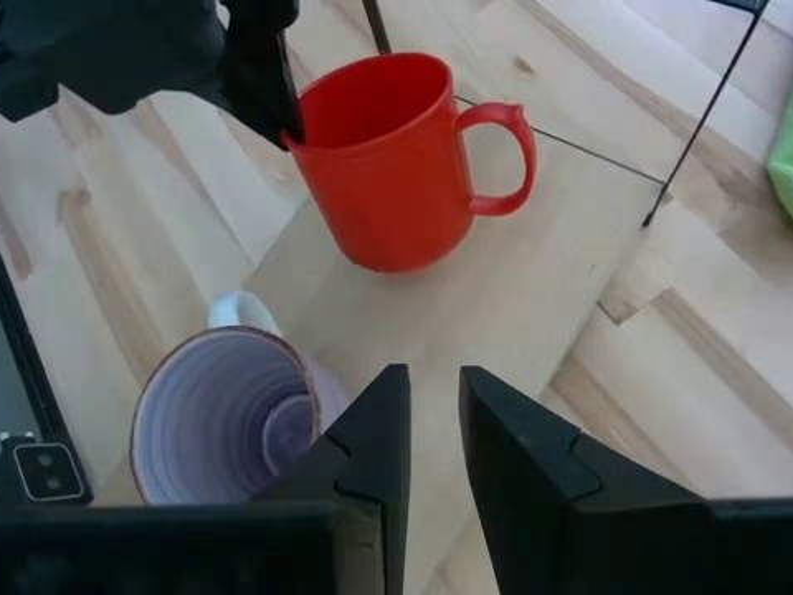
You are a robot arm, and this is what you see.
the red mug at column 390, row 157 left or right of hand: Left.
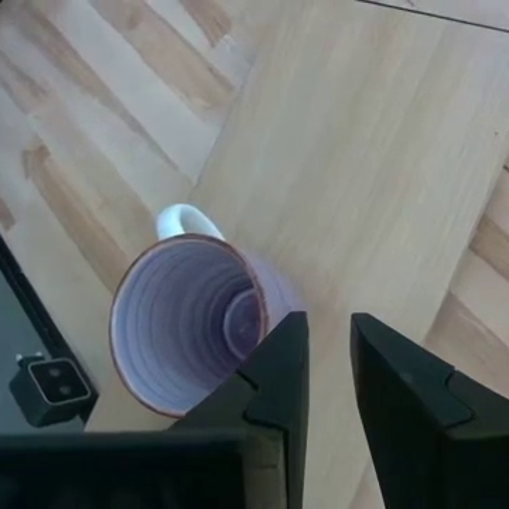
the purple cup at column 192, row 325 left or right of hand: Left.
